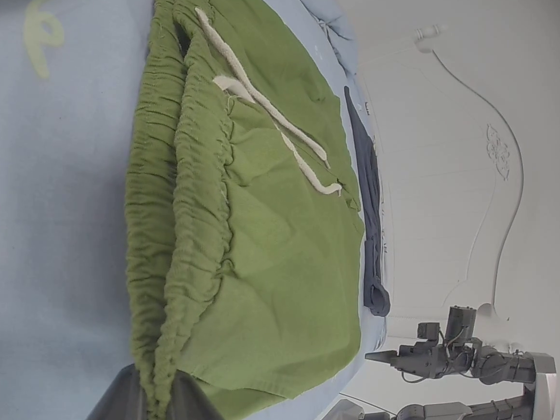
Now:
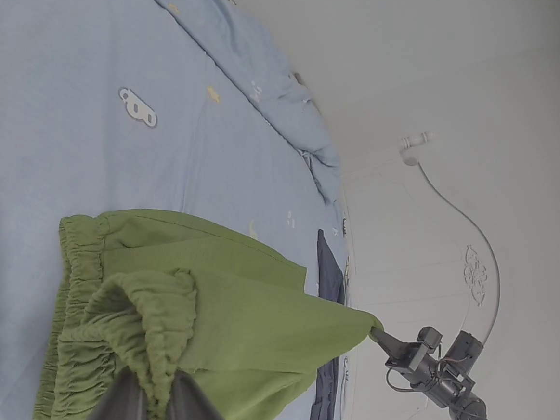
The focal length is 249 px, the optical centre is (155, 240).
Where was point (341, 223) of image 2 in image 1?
[363, 103]
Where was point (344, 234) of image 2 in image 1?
[368, 114]
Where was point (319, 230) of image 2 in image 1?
[345, 88]
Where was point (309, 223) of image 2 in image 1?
[335, 74]
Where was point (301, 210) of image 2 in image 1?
[325, 57]
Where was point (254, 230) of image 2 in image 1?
hidden
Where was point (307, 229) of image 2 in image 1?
[334, 76]
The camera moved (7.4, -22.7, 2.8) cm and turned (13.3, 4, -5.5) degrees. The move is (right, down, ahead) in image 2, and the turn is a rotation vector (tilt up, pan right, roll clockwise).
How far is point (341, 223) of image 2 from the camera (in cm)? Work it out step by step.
Match in image 1: (363, 103)
Lens distortion: too large to triangulate
Depth by eye ≈ 94.9 cm
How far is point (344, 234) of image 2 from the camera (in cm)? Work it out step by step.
Match in image 1: (368, 114)
Lens distortion: too large to triangulate
Depth by eye ≈ 95.2 cm
